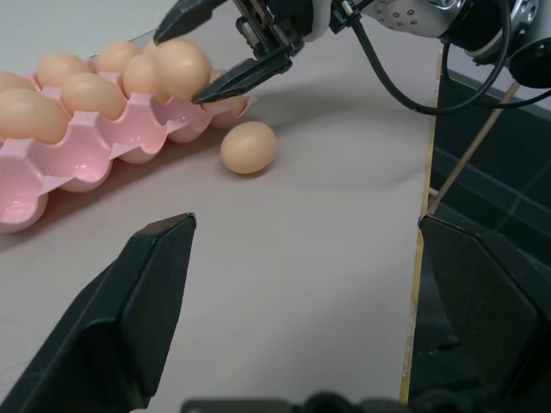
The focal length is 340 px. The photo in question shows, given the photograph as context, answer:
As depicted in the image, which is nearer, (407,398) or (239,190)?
(407,398)

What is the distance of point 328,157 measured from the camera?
12.06 inches

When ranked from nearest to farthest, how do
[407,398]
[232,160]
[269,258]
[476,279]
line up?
[476,279] < [407,398] < [269,258] < [232,160]

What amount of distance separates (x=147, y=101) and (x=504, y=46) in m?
0.294

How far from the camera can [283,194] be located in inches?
10.43

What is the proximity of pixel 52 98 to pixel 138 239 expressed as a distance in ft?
0.756

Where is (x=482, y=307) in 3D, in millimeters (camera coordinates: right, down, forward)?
(46, 22, 74)

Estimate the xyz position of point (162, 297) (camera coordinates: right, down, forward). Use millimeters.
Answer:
(-25, 20, 74)

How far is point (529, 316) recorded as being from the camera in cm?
6.1

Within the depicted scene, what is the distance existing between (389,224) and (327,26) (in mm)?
161

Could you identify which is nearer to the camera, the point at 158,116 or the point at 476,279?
the point at 476,279

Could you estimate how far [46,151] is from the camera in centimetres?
22.2

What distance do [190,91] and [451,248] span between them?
23.3 cm

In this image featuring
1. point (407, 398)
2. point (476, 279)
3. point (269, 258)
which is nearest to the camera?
point (476, 279)

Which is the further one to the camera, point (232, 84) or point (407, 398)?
point (232, 84)

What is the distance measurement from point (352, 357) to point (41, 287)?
0.176m

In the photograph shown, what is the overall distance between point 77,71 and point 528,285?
319 mm

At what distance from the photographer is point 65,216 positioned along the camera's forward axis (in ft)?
0.729

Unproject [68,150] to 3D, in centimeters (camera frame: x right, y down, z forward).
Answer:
(-14.3, -4.0, 23.1)

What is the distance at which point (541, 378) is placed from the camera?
6.2 centimetres

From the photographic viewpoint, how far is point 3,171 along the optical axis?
0.207 metres

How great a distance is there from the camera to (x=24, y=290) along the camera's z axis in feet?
0.602

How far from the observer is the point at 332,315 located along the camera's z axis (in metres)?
0.199
